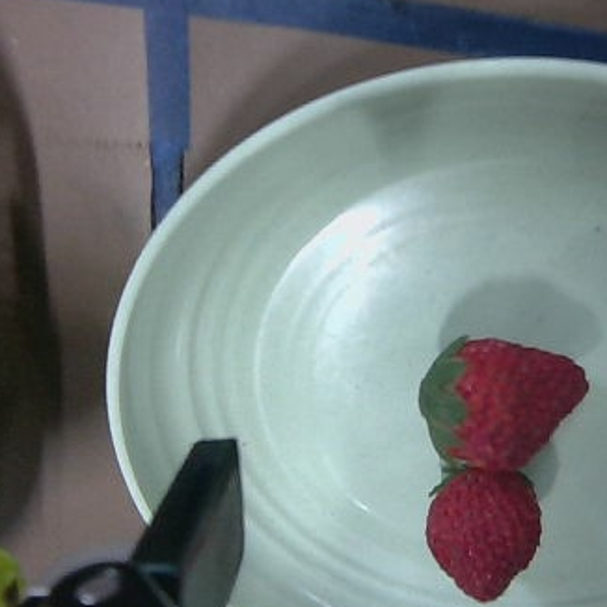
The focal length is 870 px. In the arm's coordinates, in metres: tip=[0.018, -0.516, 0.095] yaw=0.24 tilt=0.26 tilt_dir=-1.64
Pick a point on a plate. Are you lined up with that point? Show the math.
Plate: pixel (429, 205)
Where the gripper would land: (492, 302)
Error right in the picture ~ -0.015 m
Error up in the picture ~ 0.027 m
Picture right, in the arm's axes = (cos(yaw), sin(yaw)) = (cos(0.24), sin(0.24)) = (0.971, 0.238)
Picture up, in the arm's axes = (-sin(yaw), cos(yaw)) = (-0.238, 0.971)
Move = error right * picture right + error up * picture up = -0.015 * (0.971, 0.238) + 0.027 * (-0.238, 0.971) = (-0.021, 0.023) m
Goal = tip + move = (0.018, -0.516) + (-0.021, 0.023) = (-0.003, -0.493) m
Distance to move = sqrt((-0.021)**2 + 0.023**2) = 0.031 m
Lined up (within 0.02 m)? 0.031 >= 0.02, so no
